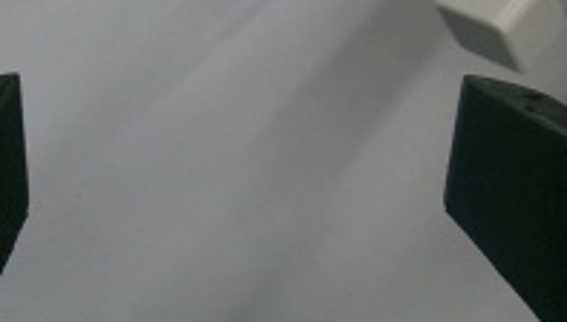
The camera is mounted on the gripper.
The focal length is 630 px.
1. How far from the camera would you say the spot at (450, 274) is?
about 18.8 cm
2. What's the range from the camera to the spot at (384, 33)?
about 22.8 cm
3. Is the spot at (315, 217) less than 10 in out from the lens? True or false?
true
